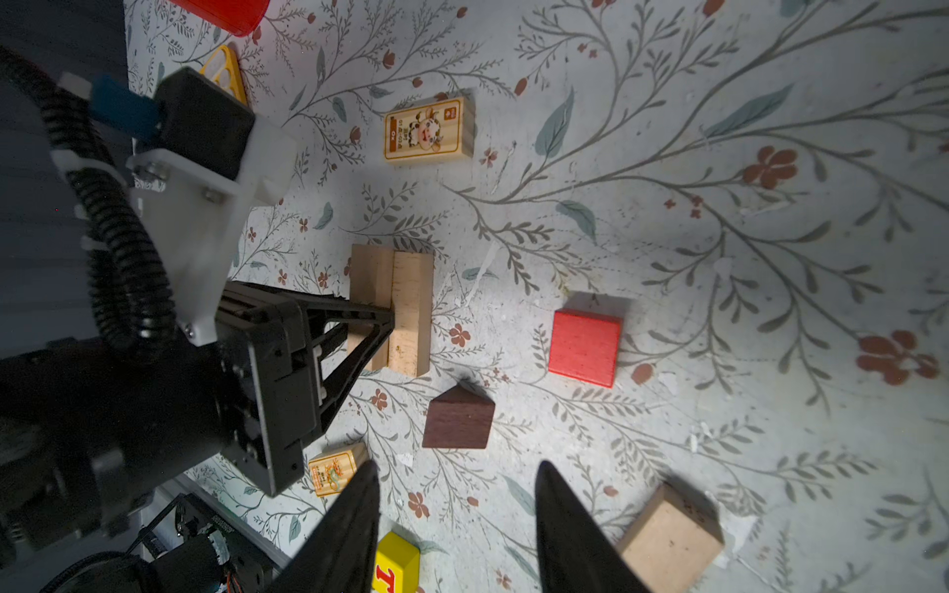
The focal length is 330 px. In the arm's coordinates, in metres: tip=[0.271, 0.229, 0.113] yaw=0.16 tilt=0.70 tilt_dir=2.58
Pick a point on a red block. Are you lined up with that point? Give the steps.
Red block: pixel (584, 342)
Where the gripper would land if it went straight down: (555, 384)
Gap right in the picture ≈ 0.018 m
Gap up in the picture ≈ 0.025 m
Picture right, in the arm's axes = (cos(yaw), sin(yaw)) = (cos(0.16), sin(0.16)) = (0.987, 0.159)
Picture up, in the arm's axes = (-sin(yaw), cos(yaw)) = (-0.159, 0.987)
Move = gap right · picture right + gap up · picture up = 0.018 · (0.987, 0.159) + 0.025 · (-0.159, 0.987) = (0.014, 0.028) m
Target = tip + move = (0.271, 0.229) + (0.014, 0.028) = (0.285, 0.257) m
Length of the move = √(0.014² + 0.028²) = 0.031 m
Lined up (within 0.02 m)? 0.031 ≥ 0.02, so no
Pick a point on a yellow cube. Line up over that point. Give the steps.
Yellow cube: pixel (397, 554)
Where the gripper would land if it went straight down: (555, 384)
Gap right in the picture ≈ -0.107 m
Gap up in the picture ≈ -0.128 m
Picture right, in the arm's axes = (cos(yaw), sin(yaw)) = (cos(0.16), sin(0.16)) = (0.987, 0.159)
Picture up, in the arm's axes = (-sin(yaw), cos(yaw)) = (-0.159, 0.987)
Move = gap right · picture right + gap up · picture up = -0.107 · (0.987, 0.159) + (-0.128) · (-0.159, 0.987) = (-0.085, -0.143) m
Target = tip + move = (0.271, 0.229) + (-0.085, -0.143) = (0.186, 0.086) m
Length of the move = √((-0.085)² + (-0.143)²) = 0.166 m
Lined up before the move (within 0.02 m)? 0.166 ≥ 0.02, so no
